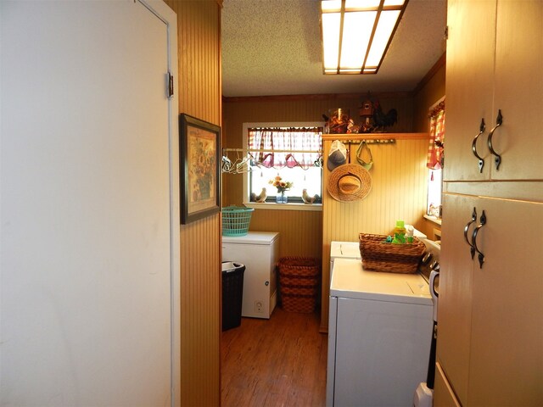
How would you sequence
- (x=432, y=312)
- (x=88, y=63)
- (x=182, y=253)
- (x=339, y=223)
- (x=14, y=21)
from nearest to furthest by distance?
1. (x=14, y=21)
2. (x=88, y=63)
3. (x=182, y=253)
4. (x=432, y=312)
5. (x=339, y=223)

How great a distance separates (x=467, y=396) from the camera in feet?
2.99

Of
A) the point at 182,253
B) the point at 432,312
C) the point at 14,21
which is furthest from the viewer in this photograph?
the point at 432,312

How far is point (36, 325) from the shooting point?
742 millimetres

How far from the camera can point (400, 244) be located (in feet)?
7.79

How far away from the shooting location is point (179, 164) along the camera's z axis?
4.42ft

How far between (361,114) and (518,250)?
288 cm

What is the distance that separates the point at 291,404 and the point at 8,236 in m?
2.06

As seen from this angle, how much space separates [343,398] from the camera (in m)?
2.01

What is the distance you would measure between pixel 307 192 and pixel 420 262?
1875 millimetres

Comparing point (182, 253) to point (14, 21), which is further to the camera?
point (182, 253)

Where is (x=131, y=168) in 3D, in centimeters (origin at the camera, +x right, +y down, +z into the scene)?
(-41, -10, 103)

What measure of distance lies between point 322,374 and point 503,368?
6.73 ft

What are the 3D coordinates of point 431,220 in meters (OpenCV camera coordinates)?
(1.30, 0.14, 2.85)

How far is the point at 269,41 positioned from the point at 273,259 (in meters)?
2.12

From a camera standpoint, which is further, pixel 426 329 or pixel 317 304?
pixel 317 304

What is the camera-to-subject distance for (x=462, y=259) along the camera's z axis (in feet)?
3.24

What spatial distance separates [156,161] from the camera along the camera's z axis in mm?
1183

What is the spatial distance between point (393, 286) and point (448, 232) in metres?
1.01

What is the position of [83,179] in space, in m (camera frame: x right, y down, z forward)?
(-0.46, -0.06, 0.85)

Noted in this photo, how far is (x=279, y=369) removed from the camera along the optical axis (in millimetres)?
2621

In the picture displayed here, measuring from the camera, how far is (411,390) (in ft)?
6.27
